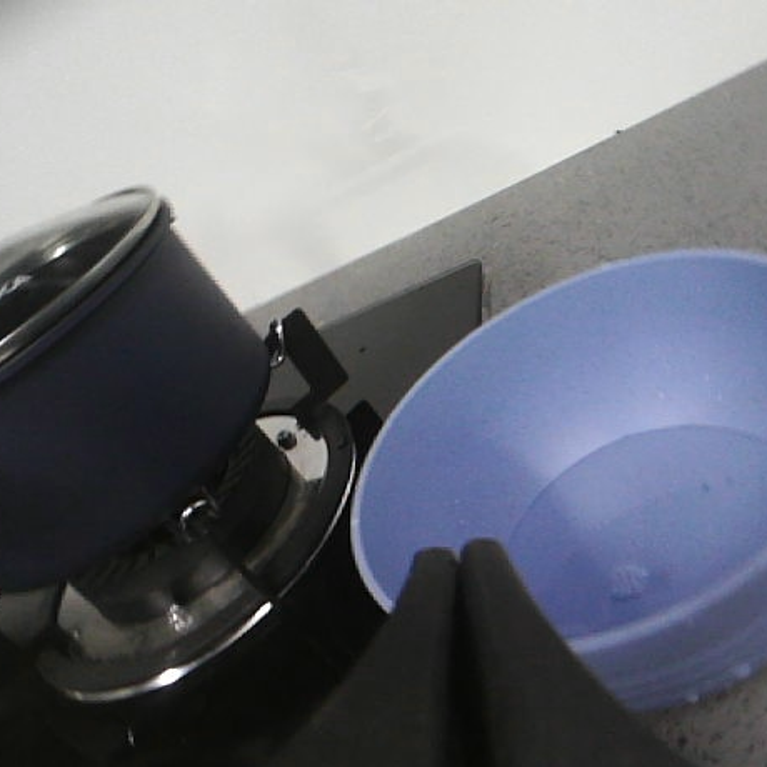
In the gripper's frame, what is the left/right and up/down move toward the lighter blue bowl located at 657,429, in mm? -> The in-plane displacement from the gripper axis to the lighter blue bowl located at 657,429 amounts to 73 mm right and 48 mm down.
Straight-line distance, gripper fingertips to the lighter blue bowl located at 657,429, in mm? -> From the end effector fingertips to the lighter blue bowl located at 657,429 it is 191 mm.
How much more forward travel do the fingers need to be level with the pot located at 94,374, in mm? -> In the pointing direction, the distance still to close between the jaws and the pot located at 94,374 is 173 mm.
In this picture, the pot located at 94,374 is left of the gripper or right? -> Horizontally, the pot located at 94,374 is offset from the gripper to the left.
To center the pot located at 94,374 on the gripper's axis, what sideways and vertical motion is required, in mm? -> The alignment correction needed for the pot located at 94,374 in the gripper's frame is 126 mm left and 27 mm down.
